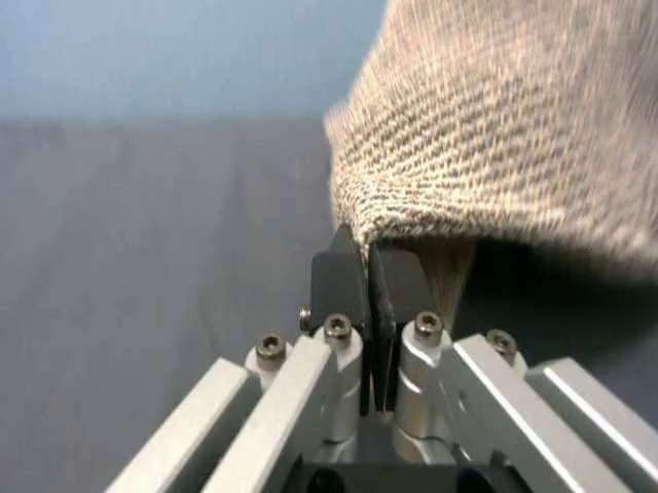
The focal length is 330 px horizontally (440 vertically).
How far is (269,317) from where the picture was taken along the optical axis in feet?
0.652

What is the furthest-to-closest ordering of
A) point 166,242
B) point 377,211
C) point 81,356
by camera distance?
1. point 166,242
2. point 81,356
3. point 377,211

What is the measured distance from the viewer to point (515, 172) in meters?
0.145

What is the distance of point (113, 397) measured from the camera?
0.170 metres

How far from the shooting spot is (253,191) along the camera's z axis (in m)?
0.286

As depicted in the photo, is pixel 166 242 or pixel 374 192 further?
pixel 166 242

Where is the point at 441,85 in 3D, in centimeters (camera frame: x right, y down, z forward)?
(5.3, -5.6, 15.1)

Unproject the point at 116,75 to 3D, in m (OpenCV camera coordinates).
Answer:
(-0.349, -0.217, 0.550)

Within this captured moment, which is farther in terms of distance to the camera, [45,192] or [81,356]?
[45,192]

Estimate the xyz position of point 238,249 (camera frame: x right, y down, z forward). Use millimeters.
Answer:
(-63, 0, 239)

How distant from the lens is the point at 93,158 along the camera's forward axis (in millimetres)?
345

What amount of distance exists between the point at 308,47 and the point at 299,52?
1.7 cm

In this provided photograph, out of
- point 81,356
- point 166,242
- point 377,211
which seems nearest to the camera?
point 377,211

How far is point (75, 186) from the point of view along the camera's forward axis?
0.999ft

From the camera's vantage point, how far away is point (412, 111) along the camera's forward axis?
15.4cm

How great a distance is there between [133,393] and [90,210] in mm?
167

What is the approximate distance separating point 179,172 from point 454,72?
0.259 m

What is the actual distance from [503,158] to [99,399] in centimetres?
21.5

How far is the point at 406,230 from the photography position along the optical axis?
13.6 centimetres

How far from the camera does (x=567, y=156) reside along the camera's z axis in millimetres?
149

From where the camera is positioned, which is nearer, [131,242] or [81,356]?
[81,356]

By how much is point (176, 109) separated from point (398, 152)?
21.01 inches

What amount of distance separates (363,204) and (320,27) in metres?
0.488
